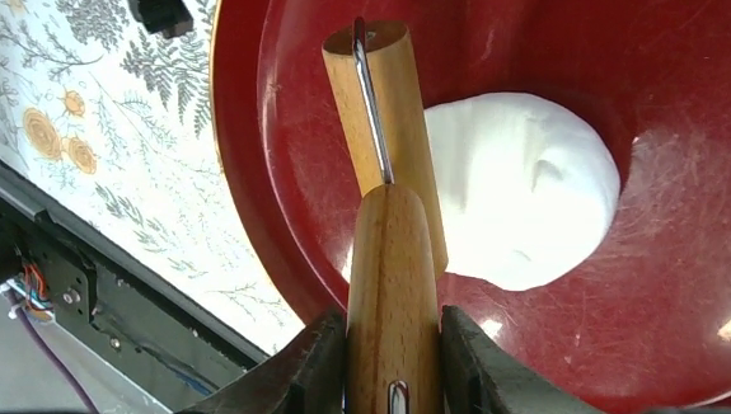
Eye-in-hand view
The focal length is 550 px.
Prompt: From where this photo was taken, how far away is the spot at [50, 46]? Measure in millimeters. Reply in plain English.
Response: 372 millimetres.

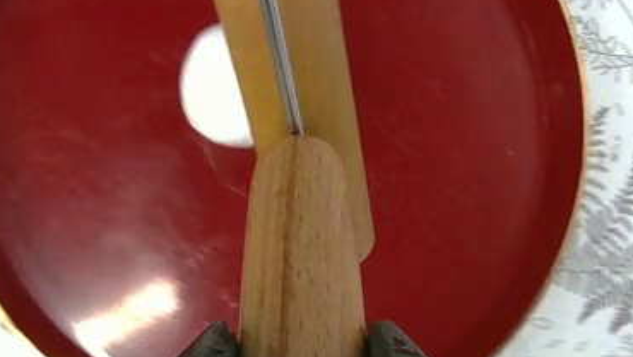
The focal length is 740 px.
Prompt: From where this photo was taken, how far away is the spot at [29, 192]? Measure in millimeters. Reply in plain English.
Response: 344 millimetres.

